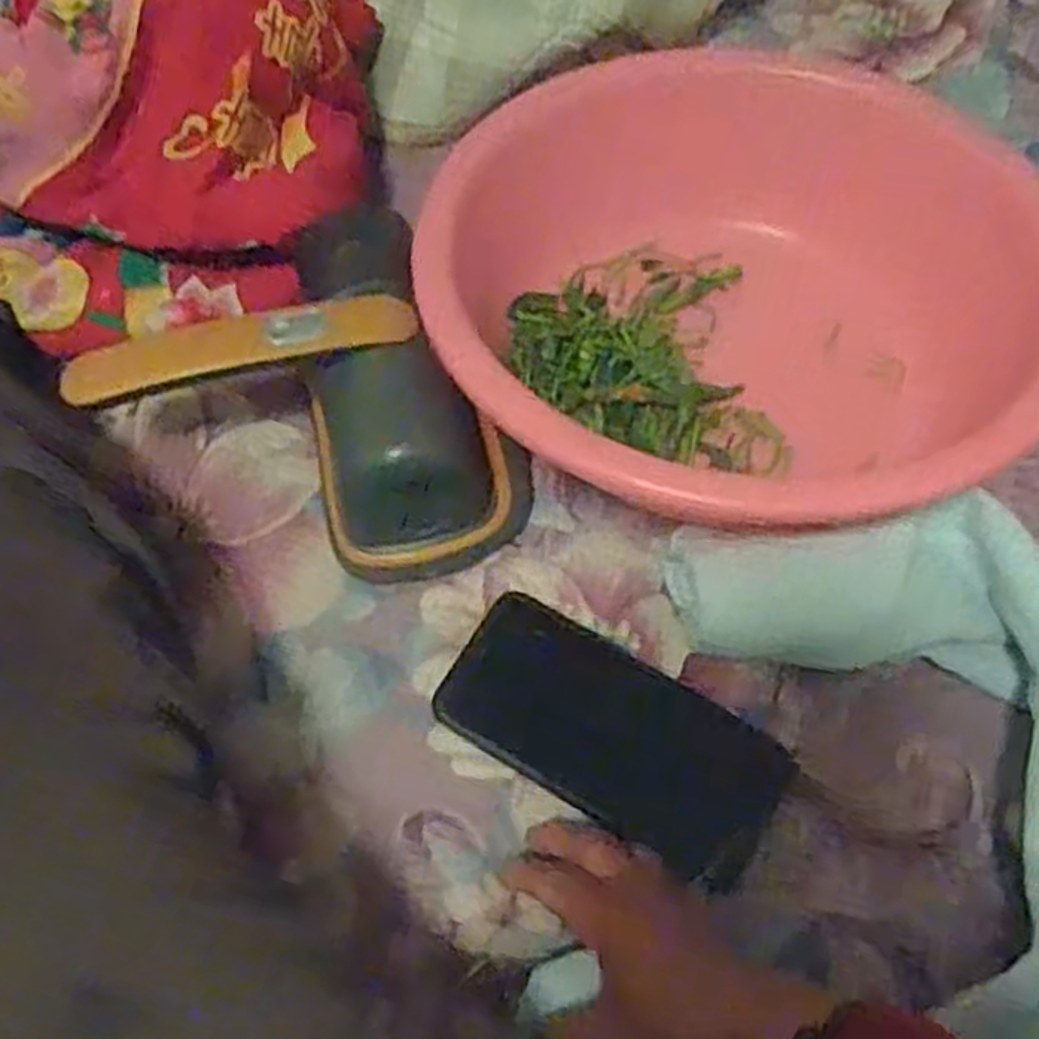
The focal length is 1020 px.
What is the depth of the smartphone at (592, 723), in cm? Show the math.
Edges: (463, 648), (761, 837)
True span across the line of sight: about 17.5 cm
Apparent span = sqrt((761 - 463)^2 + (837 - 648)^2) = 353 px
Distance from the camera = focal length * true span / apparent span = 1020 * 17.5 / 353 = 50.6 cm
